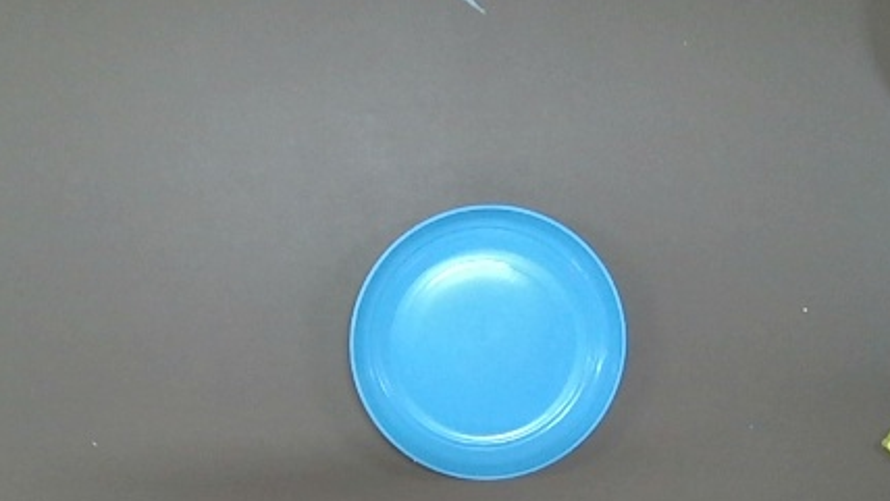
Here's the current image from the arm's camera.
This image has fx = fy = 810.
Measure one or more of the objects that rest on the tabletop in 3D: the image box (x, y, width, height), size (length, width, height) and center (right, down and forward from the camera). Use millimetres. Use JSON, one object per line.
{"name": "blue plate", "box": [349, 206, 277, 274], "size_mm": [192, 190, 20], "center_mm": [30, 68, 590]}

